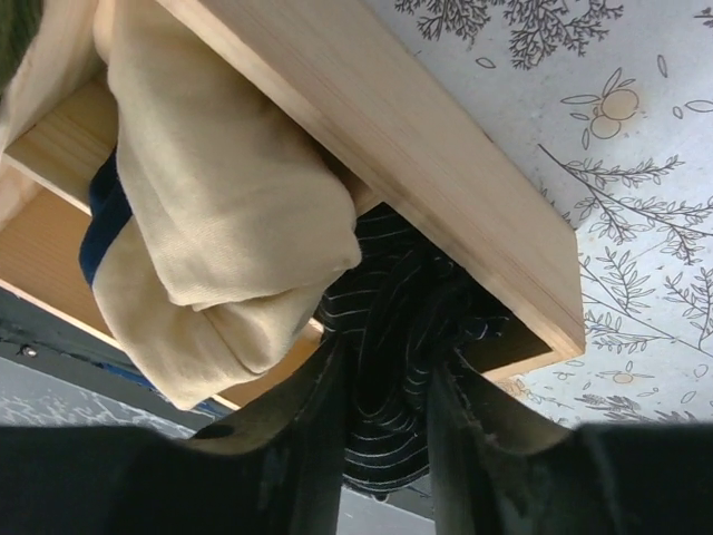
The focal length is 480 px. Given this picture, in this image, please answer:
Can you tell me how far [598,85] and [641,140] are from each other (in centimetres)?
2.4

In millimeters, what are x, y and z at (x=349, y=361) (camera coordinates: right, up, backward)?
(-2, -24, -124)

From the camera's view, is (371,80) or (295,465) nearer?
(295,465)

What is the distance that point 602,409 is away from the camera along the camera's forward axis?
25.4 cm

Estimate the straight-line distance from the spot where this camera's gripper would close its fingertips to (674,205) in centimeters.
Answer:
10.5

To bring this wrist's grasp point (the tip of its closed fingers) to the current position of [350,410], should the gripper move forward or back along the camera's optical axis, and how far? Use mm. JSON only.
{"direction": "back", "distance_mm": 27}

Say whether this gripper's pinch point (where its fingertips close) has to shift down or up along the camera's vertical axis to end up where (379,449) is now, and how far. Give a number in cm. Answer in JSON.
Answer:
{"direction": "down", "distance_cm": 2.8}

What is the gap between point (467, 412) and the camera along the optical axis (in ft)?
0.257

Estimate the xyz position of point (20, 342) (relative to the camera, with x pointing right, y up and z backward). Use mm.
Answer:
(-242, -55, -361)

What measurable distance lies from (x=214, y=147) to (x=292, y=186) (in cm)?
1.7

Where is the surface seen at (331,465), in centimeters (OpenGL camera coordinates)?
(-0.5, -3.9, -9.5)

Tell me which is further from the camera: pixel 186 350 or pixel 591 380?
pixel 591 380

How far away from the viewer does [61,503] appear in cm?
3.2

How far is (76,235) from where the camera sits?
211mm

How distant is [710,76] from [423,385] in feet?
0.368

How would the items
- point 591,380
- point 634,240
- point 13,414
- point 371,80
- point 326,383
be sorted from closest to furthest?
1. point 326,383
2. point 371,80
3. point 634,240
4. point 591,380
5. point 13,414

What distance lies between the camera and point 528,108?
142 mm

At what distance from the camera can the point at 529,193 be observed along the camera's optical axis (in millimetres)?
155

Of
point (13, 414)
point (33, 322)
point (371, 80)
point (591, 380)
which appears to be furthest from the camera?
point (13, 414)

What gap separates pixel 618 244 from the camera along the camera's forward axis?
170 millimetres

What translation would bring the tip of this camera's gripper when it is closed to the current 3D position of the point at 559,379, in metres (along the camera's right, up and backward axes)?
(0.096, -0.038, -0.093)

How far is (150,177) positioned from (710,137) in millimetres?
153

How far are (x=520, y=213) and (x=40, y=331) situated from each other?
1.123 ft

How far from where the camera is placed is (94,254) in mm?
132

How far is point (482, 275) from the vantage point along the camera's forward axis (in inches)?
4.81

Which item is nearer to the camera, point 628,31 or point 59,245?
point 628,31

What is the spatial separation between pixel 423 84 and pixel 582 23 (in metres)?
0.044
